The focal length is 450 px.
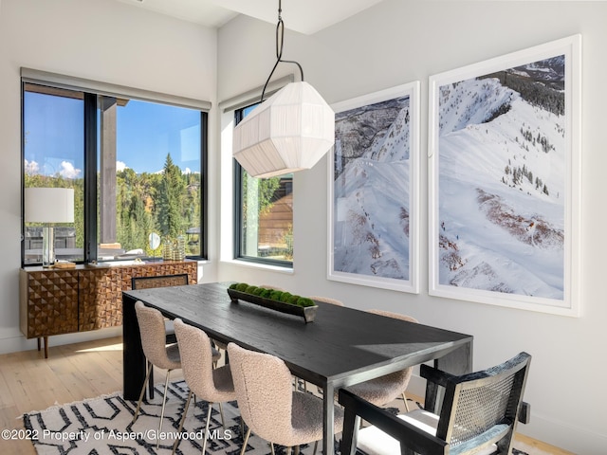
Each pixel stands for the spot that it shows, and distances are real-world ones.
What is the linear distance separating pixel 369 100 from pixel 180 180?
109 inches

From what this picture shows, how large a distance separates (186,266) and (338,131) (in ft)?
7.58

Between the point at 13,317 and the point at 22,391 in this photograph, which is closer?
the point at 22,391

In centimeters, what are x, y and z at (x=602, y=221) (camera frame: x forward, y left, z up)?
(232, -155, 3)

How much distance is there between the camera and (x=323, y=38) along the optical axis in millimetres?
3996

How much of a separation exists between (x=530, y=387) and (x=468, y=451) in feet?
5.07

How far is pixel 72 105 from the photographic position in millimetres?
4562

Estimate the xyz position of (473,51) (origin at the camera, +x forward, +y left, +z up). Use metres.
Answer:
(2.88, -1.10, 1.13)

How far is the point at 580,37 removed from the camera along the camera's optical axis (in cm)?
238

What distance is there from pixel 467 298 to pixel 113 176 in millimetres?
3825

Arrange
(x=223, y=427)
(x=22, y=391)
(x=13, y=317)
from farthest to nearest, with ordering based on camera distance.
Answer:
(x=13, y=317) > (x=22, y=391) > (x=223, y=427)

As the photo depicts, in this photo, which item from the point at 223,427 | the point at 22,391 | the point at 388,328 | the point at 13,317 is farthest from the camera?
the point at 13,317

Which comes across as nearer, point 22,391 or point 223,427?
point 223,427

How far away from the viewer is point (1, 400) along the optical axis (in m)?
3.06

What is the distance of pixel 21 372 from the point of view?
3641 mm

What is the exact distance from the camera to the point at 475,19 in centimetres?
287

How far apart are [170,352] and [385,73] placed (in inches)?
100

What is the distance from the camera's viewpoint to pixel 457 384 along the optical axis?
127 cm

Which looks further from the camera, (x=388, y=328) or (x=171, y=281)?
(x=171, y=281)

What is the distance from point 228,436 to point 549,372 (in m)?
1.87

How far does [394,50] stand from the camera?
3.38m

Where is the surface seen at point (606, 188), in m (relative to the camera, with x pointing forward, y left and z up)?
(2.30, -1.56, 0.20)

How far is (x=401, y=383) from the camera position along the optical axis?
2.20m
